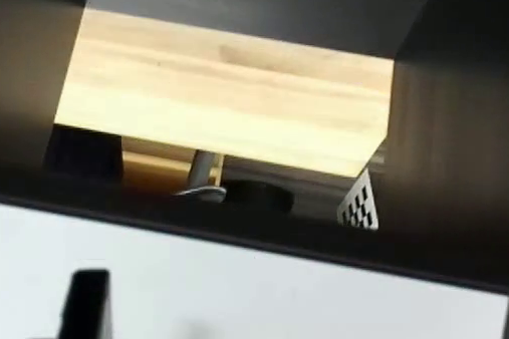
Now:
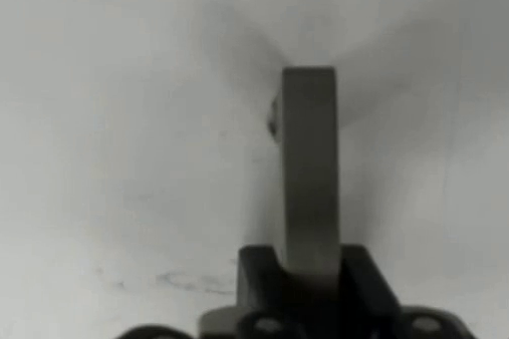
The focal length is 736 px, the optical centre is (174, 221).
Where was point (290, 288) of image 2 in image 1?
on the gripper
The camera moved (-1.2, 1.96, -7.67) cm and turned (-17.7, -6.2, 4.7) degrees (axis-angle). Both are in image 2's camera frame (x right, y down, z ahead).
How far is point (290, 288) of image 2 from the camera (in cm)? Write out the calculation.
Match in image 1: it moves with the camera, so can't triangulate
Depth ≈ 14.6 cm
